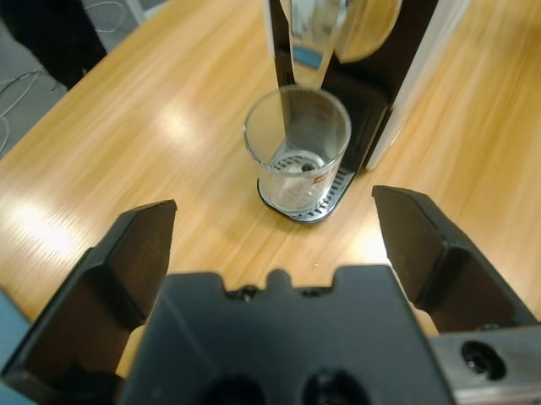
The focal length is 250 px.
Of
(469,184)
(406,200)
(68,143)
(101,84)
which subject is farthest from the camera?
(101,84)

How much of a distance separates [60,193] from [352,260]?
345 mm

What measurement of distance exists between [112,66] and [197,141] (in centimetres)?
19.9

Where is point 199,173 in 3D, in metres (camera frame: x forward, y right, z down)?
(0.293, -0.090, -0.053)

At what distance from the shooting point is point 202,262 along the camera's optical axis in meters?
0.258

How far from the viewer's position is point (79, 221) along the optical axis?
0.928ft

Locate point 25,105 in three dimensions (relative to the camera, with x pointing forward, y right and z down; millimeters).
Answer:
(1415, -1464, -666)

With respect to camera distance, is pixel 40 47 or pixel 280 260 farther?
pixel 40 47

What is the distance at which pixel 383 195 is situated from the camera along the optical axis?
110mm

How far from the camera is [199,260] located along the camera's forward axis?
0.259m

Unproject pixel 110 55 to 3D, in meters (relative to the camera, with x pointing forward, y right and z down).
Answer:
(0.370, -0.248, -0.245)

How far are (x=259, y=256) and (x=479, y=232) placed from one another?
0.221 meters

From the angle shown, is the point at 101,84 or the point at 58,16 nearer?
the point at 101,84

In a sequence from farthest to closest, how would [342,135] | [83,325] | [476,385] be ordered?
1. [342,135]
2. [83,325]
3. [476,385]

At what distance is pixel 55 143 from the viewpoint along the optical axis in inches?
12.70

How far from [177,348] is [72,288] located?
0.039m

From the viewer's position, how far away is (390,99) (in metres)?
0.161

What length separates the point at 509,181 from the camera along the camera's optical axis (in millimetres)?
261

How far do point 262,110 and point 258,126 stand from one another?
0.043 ft

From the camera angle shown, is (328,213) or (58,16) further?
(58,16)

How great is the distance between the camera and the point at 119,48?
0.373 m

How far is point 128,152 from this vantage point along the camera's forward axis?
31.0cm

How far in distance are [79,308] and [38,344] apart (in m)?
0.013
